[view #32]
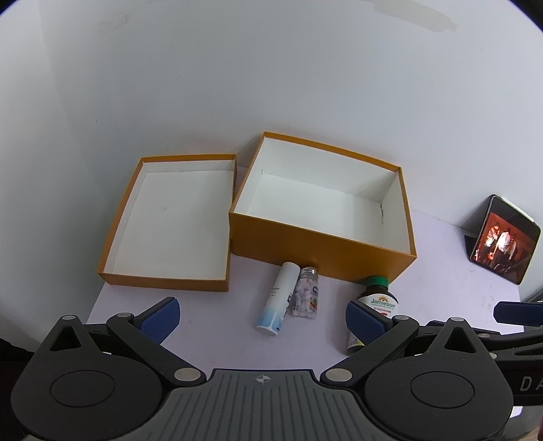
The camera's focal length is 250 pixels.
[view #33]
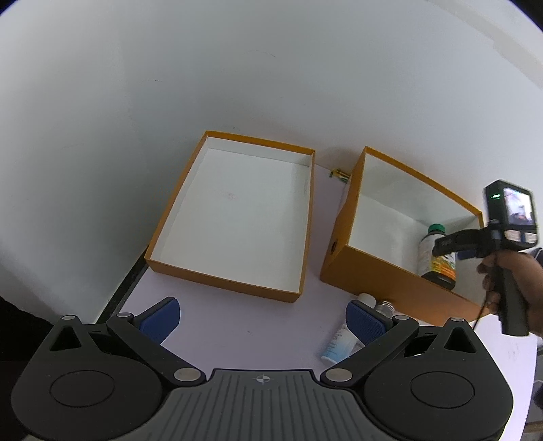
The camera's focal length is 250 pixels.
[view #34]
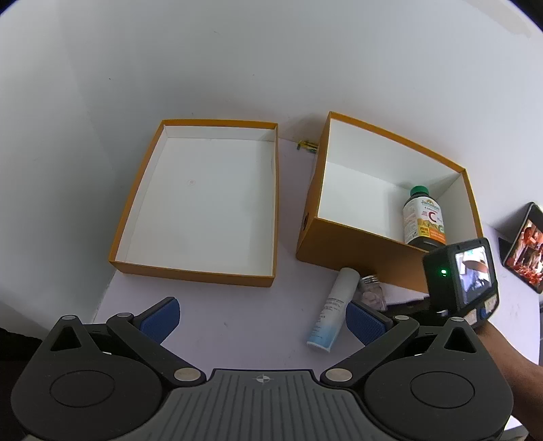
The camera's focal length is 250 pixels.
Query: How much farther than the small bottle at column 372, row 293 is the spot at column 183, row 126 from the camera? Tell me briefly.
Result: Roughly 139 mm.
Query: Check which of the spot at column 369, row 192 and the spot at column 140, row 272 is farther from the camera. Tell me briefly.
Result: The spot at column 369, row 192.
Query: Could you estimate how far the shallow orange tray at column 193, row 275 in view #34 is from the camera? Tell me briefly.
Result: About 333 mm.
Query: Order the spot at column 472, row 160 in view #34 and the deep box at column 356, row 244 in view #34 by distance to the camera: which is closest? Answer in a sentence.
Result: The deep box at column 356, row 244 in view #34 is nearer.
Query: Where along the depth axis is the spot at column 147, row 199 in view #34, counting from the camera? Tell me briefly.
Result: About 408 mm from the camera.
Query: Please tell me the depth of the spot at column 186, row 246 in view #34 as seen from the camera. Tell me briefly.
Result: Maybe 374 mm.
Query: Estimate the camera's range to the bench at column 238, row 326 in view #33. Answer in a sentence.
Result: It's roughly 360 mm from the lens.
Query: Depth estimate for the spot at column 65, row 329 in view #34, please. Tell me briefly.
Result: 67 mm from the camera.
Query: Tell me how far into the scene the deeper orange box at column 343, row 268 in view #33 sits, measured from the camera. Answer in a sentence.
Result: It's 359 mm away.
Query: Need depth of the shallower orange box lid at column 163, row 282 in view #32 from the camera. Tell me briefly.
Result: Roughly 473 mm from the viewpoint.
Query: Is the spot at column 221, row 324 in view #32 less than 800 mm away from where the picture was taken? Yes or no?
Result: Yes
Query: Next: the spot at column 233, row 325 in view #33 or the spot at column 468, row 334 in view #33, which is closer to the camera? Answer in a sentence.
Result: The spot at column 468, row 334 in view #33 sits closer.
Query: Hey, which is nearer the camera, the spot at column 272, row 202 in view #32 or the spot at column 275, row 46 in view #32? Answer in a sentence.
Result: It's the spot at column 275, row 46 in view #32.
